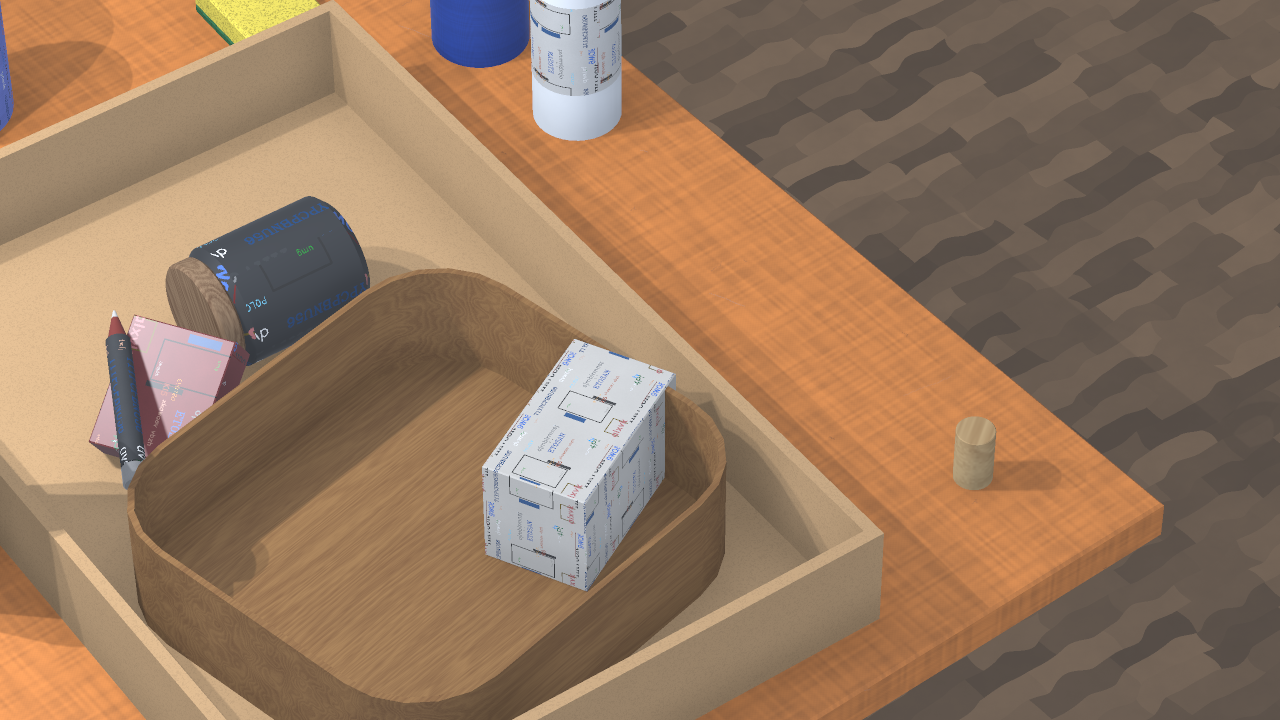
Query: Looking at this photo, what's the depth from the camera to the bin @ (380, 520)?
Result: 2.8m
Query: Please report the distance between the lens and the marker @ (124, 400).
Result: 2.7m
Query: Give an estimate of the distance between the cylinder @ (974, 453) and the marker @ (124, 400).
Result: 0.5m
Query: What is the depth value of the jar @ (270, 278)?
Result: 2.8m
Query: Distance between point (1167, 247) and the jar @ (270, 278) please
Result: 1.4m
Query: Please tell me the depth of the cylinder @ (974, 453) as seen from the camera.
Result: 2.8m
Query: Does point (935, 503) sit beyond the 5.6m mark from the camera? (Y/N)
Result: N
